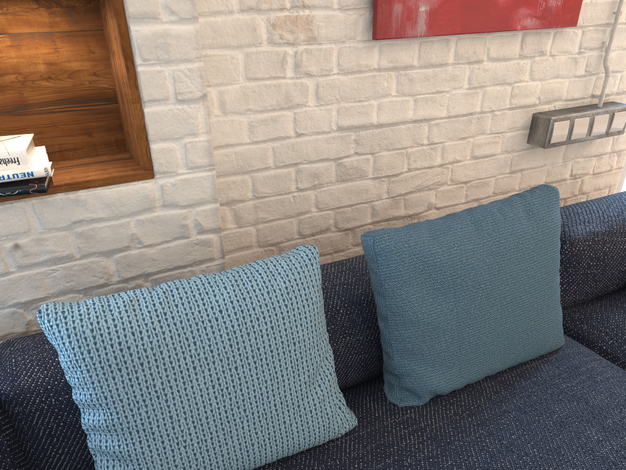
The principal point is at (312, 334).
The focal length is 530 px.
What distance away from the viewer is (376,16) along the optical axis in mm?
1353

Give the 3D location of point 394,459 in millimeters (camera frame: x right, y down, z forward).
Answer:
(167, 256, 1091)

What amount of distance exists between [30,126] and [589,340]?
5.01ft

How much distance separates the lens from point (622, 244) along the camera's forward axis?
1.61 m

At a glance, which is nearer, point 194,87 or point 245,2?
point 194,87

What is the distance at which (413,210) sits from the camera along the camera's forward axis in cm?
177

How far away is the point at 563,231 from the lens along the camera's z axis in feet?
5.07

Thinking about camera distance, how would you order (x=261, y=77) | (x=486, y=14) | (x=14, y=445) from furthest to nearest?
1. (x=486, y=14)
2. (x=261, y=77)
3. (x=14, y=445)

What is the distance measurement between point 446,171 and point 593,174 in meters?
0.76

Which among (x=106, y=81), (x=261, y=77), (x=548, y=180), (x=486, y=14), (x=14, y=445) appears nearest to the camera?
(x=14, y=445)

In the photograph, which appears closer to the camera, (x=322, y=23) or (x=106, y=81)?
(x=106, y=81)

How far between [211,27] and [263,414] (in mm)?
888

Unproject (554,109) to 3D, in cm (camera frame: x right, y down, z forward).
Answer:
(83, -77, 183)

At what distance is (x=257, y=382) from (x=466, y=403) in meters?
0.52

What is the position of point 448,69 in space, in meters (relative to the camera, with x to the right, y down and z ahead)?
(0.40, -0.78, 1.56)

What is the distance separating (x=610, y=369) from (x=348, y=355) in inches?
26.5

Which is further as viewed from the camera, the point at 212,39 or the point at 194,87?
the point at 212,39

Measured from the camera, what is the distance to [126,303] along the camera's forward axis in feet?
3.01

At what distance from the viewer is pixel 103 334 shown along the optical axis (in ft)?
2.89

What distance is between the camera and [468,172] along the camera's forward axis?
70.7 inches

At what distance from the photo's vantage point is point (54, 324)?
0.87 metres

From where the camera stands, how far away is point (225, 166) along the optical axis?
1395mm

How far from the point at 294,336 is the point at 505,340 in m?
0.55
